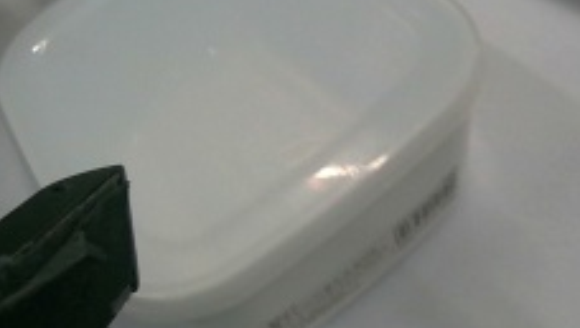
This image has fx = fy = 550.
* **distance camera to the spot at (354,242):** 6.2 in
* **measured distance the spot at (492,128) to the spot at (390,166):** 3.4 in
* **the spot at (133,321) camera distance:** 7.6 in
* **the spot at (563,108) distance from viewpoint:** 7.5 in
* **the spot at (354,242) / the spot at (75,16) distance:** 4.4 in
* **the spot at (75,16) camera distance:** 7.1 in
* **the spot at (563,108) distance from the spot at (133,321):** 6.6 in
